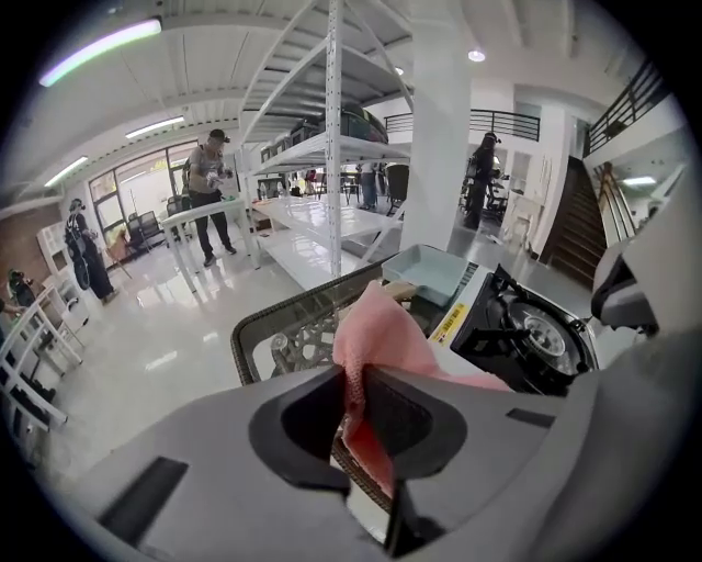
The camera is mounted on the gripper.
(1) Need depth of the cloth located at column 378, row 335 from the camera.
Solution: 0.116m
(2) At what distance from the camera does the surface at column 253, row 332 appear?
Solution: 0.238m
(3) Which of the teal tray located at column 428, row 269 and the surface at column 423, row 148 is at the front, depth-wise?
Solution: the teal tray located at column 428, row 269
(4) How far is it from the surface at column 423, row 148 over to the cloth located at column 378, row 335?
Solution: 0.898m
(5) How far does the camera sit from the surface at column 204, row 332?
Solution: 0.977m
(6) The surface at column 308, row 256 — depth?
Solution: 1.621m
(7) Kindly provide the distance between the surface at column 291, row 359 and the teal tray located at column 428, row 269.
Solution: 0.385m
